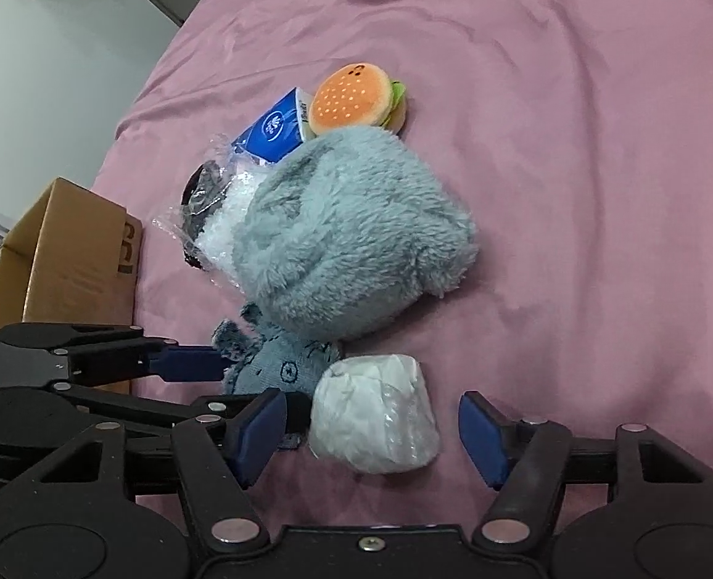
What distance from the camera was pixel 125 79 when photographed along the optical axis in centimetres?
137.1

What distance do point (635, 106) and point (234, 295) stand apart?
9.65 inches

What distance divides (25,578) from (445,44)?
302mm

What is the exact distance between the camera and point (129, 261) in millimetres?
368

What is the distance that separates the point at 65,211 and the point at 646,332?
1.286 ft

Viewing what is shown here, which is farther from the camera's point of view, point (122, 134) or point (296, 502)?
point (122, 134)

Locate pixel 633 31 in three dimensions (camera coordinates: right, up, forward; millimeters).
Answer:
(143, 135, 180)

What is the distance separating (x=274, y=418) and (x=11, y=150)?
59.45 inches

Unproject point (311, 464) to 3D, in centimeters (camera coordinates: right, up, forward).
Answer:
(-2.0, -7.9, 19.7)

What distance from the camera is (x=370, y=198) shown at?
0.517ft

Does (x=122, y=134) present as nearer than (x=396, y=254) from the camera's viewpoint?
No

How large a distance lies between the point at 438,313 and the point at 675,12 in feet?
0.696

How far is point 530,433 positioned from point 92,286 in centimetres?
34.2

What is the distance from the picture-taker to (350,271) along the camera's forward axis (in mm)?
158

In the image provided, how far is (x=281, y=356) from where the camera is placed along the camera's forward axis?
0.658 ft

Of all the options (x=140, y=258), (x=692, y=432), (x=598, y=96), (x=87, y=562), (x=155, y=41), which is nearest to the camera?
(x=87, y=562)

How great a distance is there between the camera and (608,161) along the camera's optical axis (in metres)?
0.168

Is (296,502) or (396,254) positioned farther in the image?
(296,502)

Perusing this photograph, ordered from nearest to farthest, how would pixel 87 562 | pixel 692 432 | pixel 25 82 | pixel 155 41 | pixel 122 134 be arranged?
pixel 87 562
pixel 692 432
pixel 122 134
pixel 25 82
pixel 155 41

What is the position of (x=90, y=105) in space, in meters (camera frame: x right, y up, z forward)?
(-0.908, 0.620, 1.286)

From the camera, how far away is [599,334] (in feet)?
0.485

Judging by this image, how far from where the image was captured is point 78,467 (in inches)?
2.91

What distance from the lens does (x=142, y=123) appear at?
48.7 centimetres
